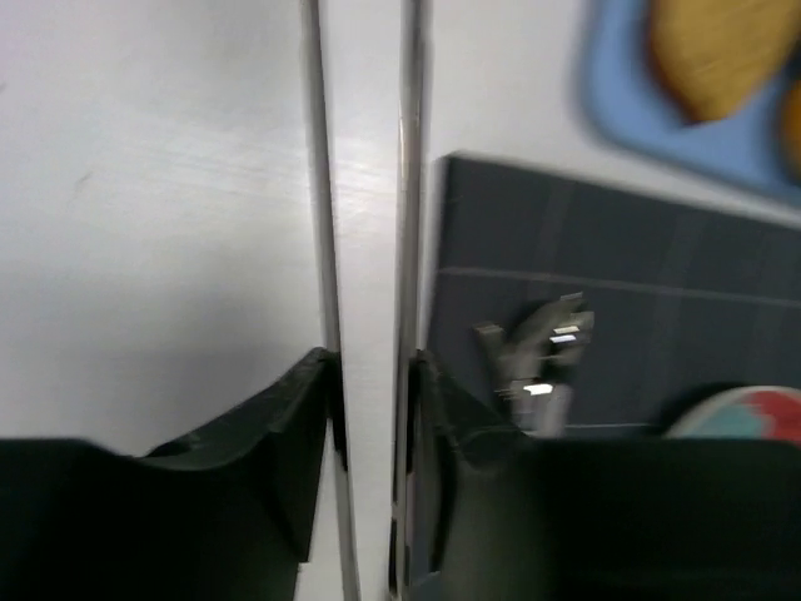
> To move the blue tray at (735, 149) farther from the middle of the picture, which way would it have to go, right or left?
right
> Does the left half of the photo contain more or less of the bread at (716, 50) than the right half?
less
> If this photo were mirrored left to right, would the part of the blue tray at (735, 149) end up on the left half?
yes
